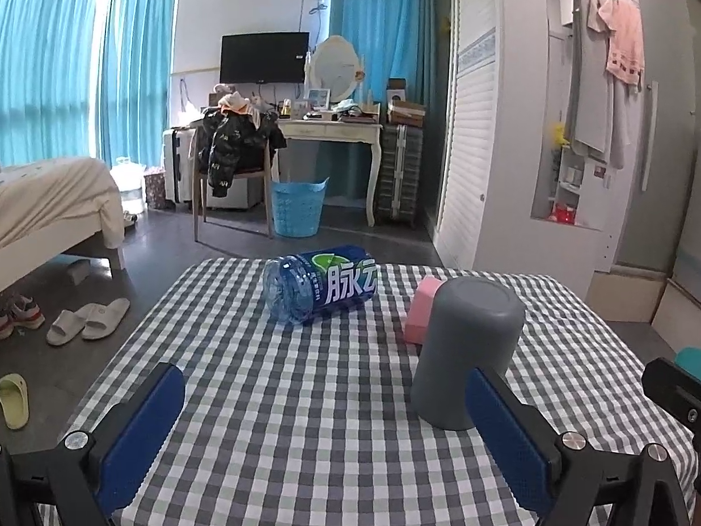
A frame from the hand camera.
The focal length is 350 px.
In a left-right flipped copy of this picture, which side would the pink block @ (x=419, y=311) be on relative to the blue bottle @ (x=306, y=286), right or left? Left
A person facing the same way as the camera: which side of the pink block @ (x=419, y=311) is the blue bottle @ (x=306, y=286) on for them, left or right? Left
